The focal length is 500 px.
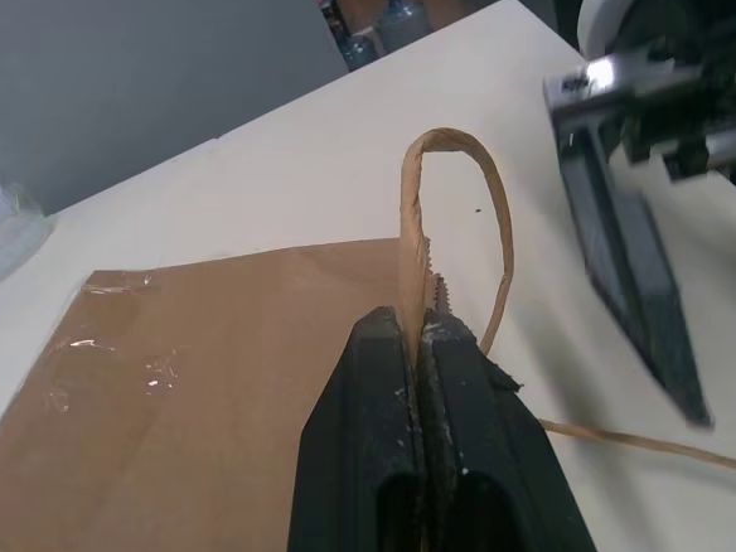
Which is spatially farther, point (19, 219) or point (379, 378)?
point (19, 219)

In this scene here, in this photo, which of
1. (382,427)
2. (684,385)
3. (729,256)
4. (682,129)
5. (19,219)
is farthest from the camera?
(19,219)

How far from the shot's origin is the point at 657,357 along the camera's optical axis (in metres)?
0.099

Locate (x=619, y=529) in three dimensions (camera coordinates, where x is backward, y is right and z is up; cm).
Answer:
(-15.1, 7.6, -7.7)

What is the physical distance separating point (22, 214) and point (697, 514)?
28.14 inches

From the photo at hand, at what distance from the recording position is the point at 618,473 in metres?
0.163

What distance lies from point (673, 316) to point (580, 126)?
0.196 ft

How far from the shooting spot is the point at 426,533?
6.3 centimetres

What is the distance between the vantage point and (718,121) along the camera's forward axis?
0.124m

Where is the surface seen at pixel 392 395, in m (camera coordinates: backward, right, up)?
(-0.067, 0.003, -0.016)

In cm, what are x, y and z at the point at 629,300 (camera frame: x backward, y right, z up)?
(-10.7, 5.6, -0.5)

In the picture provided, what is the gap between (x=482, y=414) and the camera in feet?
0.211

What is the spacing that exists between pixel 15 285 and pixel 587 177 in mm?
637

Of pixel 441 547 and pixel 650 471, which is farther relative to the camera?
pixel 650 471

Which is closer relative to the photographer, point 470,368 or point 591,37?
point 470,368

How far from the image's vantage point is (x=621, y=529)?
151 millimetres

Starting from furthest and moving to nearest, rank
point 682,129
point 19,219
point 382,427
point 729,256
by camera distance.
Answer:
point 19,219
point 729,256
point 682,129
point 382,427

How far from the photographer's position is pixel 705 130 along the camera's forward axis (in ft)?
0.417

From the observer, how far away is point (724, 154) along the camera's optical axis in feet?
0.419

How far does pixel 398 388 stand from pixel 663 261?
0.251 feet

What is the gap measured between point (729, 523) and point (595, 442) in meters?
0.041

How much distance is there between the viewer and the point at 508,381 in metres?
0.073

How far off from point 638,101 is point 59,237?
2.218ft
